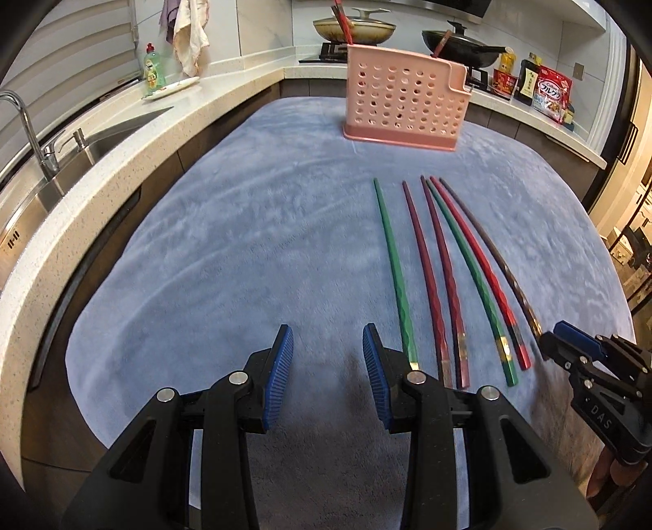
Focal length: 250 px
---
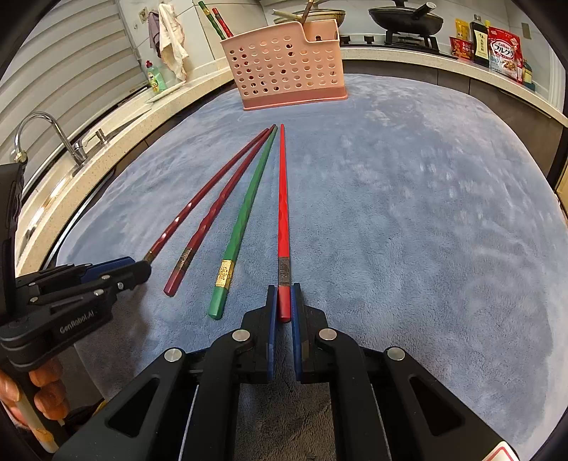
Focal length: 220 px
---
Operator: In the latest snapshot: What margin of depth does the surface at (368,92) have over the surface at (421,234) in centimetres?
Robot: Approximately 18 centimetres
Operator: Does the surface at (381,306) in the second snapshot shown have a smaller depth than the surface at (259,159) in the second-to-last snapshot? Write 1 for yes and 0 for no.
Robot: 1
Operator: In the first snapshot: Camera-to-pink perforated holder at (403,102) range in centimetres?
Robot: Approximately 28 centimetres
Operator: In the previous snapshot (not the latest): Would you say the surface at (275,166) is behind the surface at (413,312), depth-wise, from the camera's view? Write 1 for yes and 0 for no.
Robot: 1
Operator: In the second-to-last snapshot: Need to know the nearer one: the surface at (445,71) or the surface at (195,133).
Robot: The surface at (445,71)
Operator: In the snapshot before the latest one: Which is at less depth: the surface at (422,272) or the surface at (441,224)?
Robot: The surface at (422,272)
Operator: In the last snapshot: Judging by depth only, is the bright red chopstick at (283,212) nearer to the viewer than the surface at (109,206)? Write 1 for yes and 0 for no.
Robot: 1
